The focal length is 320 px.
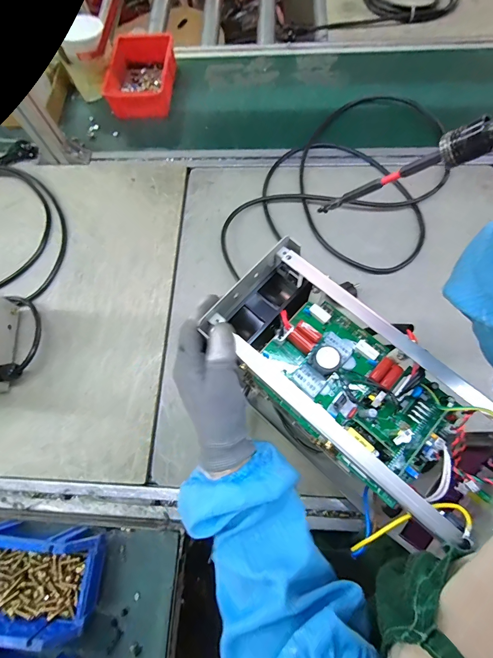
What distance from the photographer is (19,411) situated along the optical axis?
20.14 inches

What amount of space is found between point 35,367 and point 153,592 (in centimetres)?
38.7

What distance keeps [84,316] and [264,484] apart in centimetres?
45.3

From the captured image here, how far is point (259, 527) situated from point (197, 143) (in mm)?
714

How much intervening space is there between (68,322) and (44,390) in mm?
120

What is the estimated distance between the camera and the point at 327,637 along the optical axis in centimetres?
21.7

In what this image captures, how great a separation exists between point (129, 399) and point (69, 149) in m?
0.54

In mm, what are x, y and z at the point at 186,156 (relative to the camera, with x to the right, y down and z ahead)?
(-128, -369, 681)

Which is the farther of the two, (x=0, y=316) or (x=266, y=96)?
(x=266, y=96)

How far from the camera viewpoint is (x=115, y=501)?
1.534 feet

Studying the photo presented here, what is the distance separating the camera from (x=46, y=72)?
709 millimetres

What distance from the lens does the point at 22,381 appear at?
53.2cm

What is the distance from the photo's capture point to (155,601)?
1.344 feet

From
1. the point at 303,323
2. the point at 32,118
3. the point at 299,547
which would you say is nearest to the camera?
the point at 299,547

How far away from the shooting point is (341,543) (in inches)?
18.85

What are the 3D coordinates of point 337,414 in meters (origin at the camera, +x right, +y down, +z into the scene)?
(0.087, 0.082, 0.304)

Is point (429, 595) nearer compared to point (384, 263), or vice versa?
point (429, 595)

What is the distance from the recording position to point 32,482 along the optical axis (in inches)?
18.98

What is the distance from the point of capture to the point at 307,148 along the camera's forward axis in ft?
2.14

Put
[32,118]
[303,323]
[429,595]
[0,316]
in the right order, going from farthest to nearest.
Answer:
[32,118] > [0,316] > [303,323] > [429,595]

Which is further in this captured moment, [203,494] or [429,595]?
[203,494]

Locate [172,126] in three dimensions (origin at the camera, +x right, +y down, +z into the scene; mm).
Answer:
(-166, -452, 710)

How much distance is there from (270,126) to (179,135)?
0.20 meters
